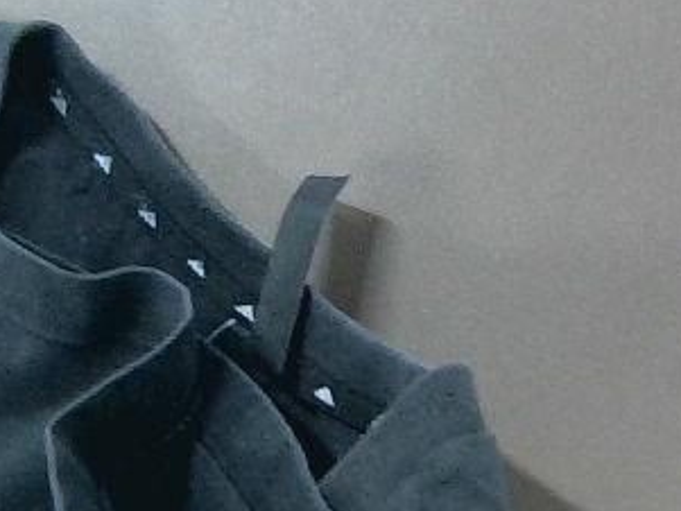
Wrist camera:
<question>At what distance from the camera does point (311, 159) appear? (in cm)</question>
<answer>Maybe 28.7 cm.</answer>
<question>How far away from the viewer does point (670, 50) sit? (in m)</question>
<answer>The depth is 0.271 m.</answer>
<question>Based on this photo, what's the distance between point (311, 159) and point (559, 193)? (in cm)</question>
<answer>They're about 6.7 cm apart.</answer>
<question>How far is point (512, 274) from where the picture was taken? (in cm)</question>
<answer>Looks like 27.5 cm.</answer>
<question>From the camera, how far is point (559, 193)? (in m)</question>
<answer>0.274 m.</answer>
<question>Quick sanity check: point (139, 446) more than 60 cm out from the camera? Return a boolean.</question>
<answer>False</answer>
